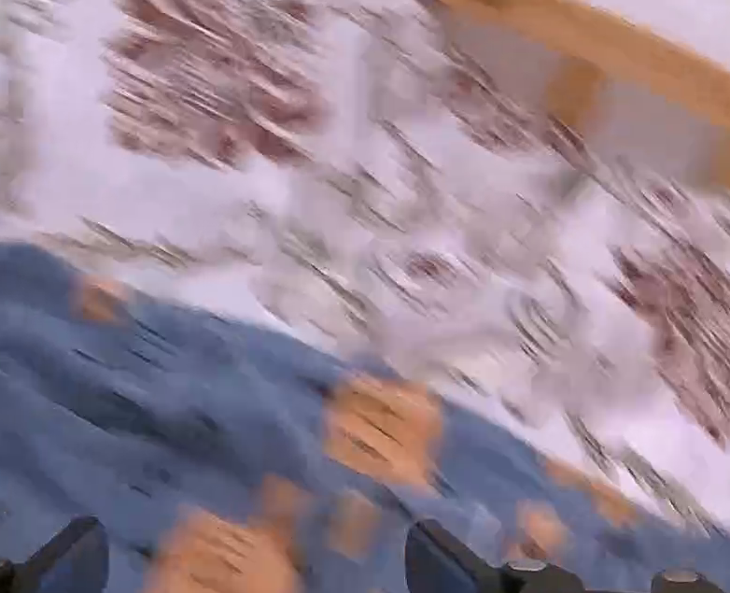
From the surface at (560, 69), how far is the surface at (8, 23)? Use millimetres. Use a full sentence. The direct distance between the surface at (560, 69) and the surface at (8, 23) works out to 498 mm.
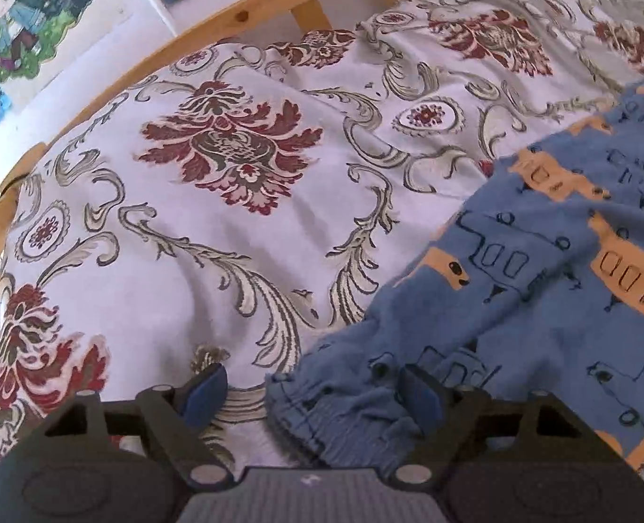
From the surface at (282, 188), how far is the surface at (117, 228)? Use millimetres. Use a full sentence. The direct distance between the surface at (282, 188) and the surface at (117, 228) works out to 132 mm.
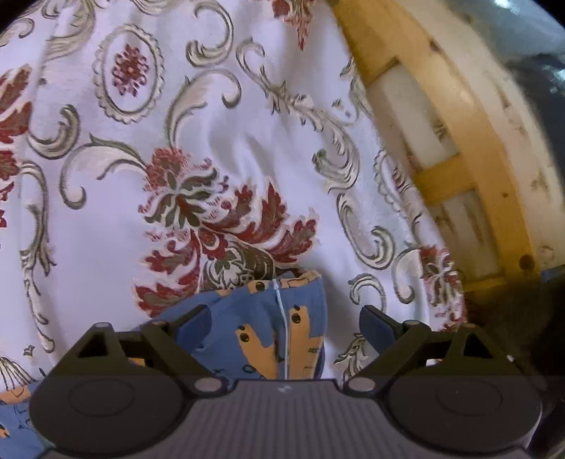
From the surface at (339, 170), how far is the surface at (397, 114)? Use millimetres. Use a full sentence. The direct distance between the surface at (339, 170) and the surface at (397, 114) works out to 168 mm.
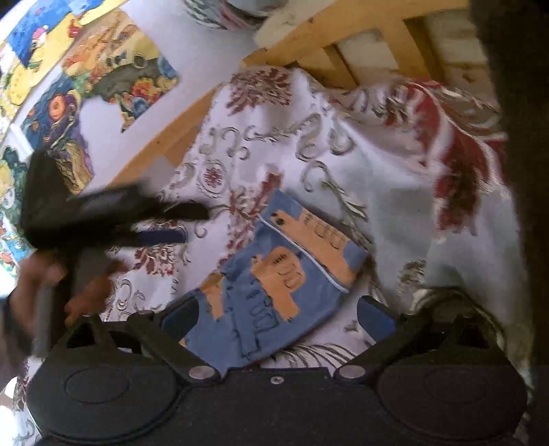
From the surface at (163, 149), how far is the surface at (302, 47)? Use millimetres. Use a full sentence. The direct distance between the surface at (163, 149) and the surface at (302, 47) works out to 462 mm.
